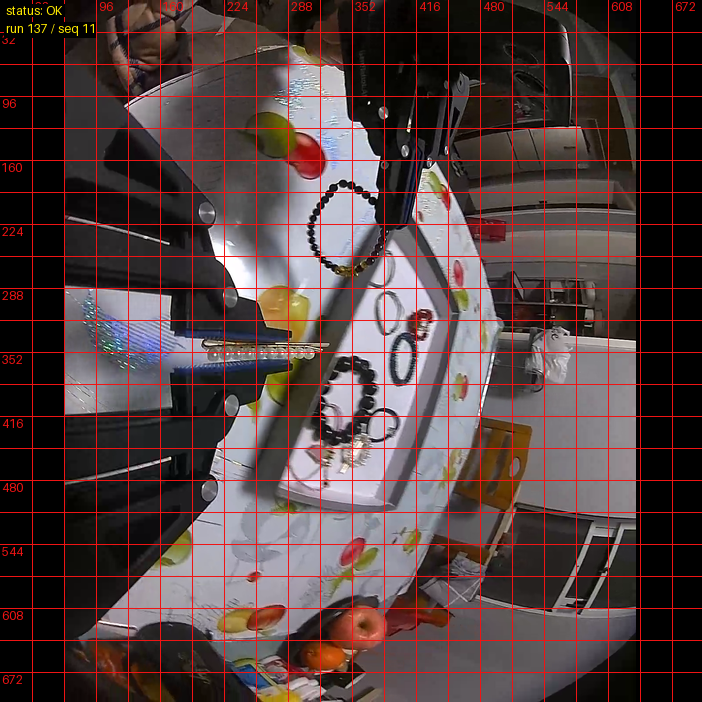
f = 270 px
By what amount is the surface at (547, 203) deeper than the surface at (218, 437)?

7.3 ft

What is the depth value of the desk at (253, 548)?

0.6 ft

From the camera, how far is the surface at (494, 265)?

7.7 ft

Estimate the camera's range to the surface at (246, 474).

0.6 ft

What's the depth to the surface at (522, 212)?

6.7 ft

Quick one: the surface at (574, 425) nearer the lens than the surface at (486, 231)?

Yes

